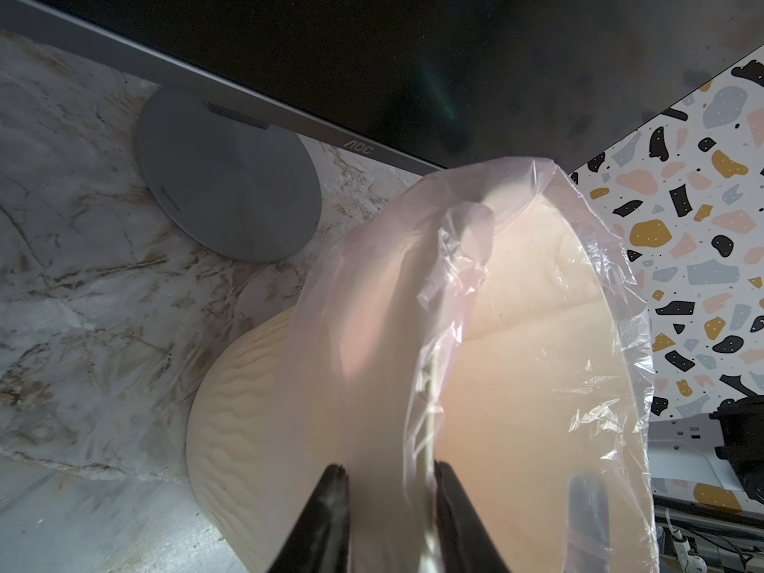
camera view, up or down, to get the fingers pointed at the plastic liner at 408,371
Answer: up
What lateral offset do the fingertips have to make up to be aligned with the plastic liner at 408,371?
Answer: right by 0.4 cm
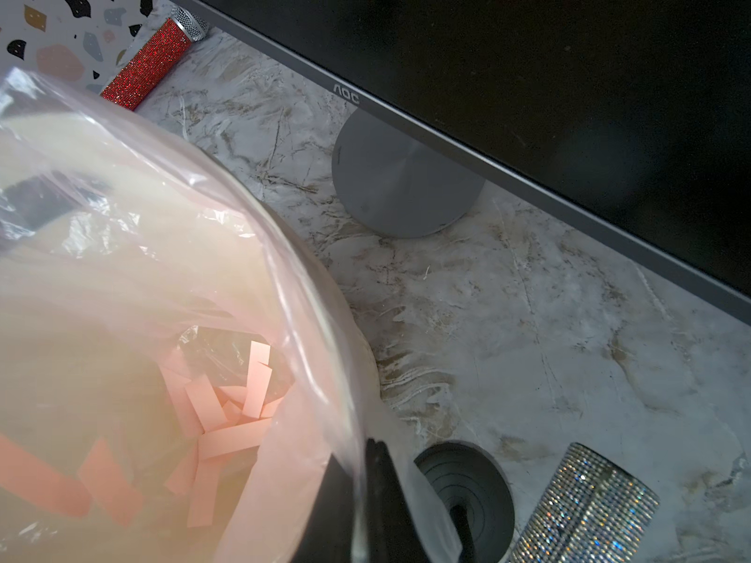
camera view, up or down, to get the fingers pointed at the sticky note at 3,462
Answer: down
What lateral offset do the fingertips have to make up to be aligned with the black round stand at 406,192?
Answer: right by 5.4 cm
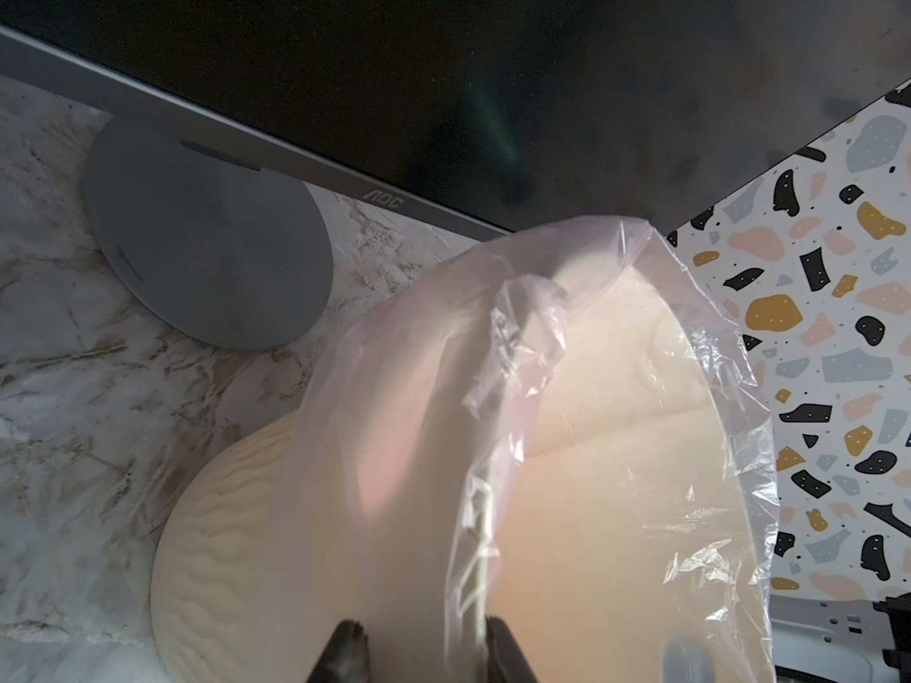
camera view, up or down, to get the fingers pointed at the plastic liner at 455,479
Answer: up
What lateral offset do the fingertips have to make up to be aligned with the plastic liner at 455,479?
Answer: right by 0.6 cm
